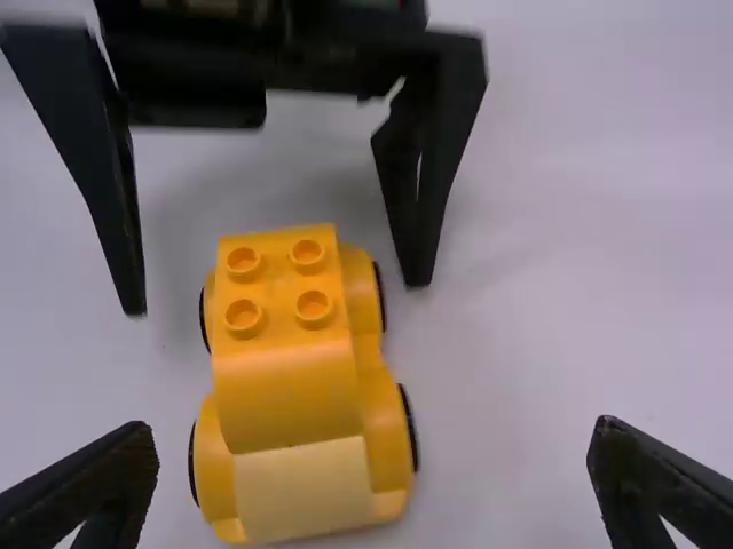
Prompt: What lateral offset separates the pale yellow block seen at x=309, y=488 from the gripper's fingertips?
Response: Estimate: 1.5 cm left.

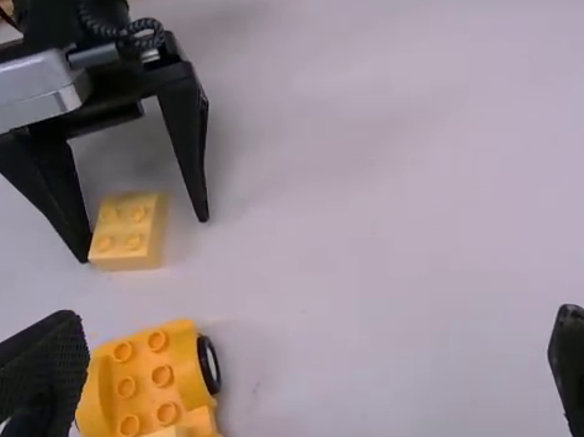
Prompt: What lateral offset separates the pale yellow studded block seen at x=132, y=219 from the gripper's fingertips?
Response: Estimate: 10.0 cm left.

